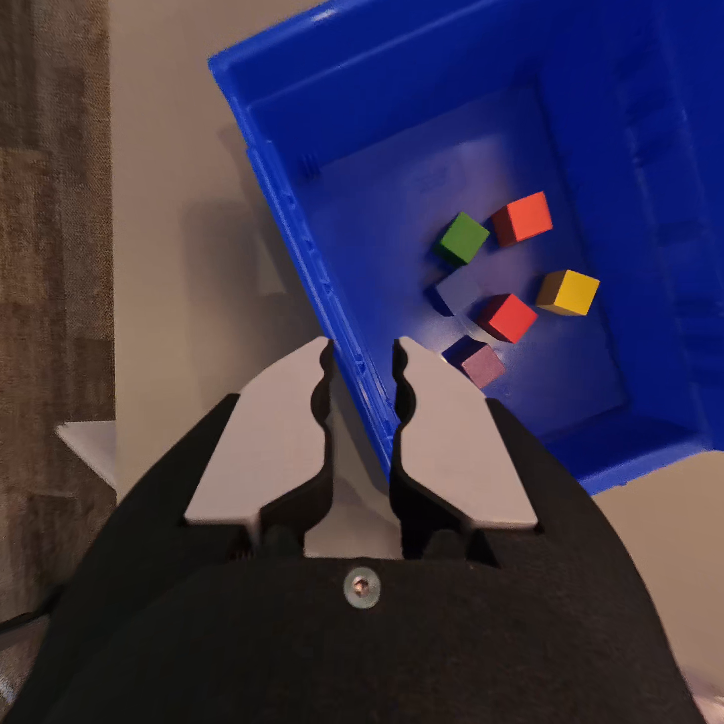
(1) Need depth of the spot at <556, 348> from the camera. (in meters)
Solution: About 0.254 m
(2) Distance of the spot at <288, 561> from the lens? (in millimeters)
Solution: About 52 mm
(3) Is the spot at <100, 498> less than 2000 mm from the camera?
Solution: Yes
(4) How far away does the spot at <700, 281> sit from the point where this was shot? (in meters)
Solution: About 0.182 m
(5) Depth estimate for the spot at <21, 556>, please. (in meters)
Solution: About 1.048 m
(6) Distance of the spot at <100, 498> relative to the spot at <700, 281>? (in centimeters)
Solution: About 140.0 cm
